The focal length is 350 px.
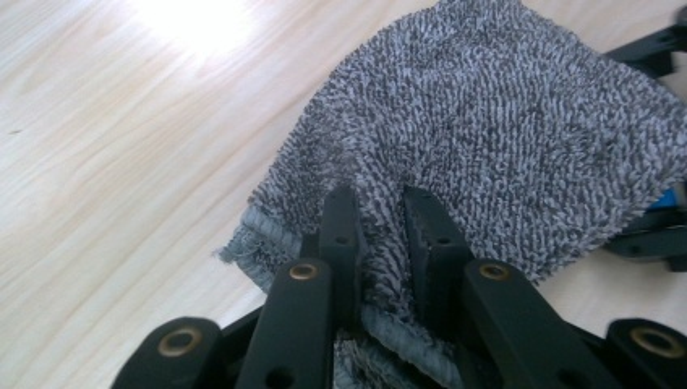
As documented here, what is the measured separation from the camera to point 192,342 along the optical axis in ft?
0.182

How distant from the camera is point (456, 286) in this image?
7.4 cm

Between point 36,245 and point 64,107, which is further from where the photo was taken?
point 64,107

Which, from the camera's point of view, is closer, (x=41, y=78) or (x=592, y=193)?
(x=592, y=193)

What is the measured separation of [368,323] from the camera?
8.1 centimetres

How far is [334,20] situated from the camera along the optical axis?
0.196 m

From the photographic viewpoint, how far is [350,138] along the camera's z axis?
0.334ft

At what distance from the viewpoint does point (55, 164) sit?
0.573ft

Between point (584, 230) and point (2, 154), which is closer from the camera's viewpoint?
point (584, 230)

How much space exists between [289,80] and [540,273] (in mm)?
147

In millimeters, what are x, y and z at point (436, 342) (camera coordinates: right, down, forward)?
(20, 32, 76)

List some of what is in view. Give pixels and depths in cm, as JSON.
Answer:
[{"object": "grey terry towel", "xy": [486, 138], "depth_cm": 10.3}]

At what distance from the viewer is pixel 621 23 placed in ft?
0.613

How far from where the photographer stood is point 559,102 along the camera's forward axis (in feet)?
0.328

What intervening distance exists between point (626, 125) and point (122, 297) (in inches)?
7.58

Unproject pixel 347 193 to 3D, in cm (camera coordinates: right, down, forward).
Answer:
(0.1, 0.0, 9.4)

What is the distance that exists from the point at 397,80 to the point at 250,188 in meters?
0.087

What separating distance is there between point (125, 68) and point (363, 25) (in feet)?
0.438
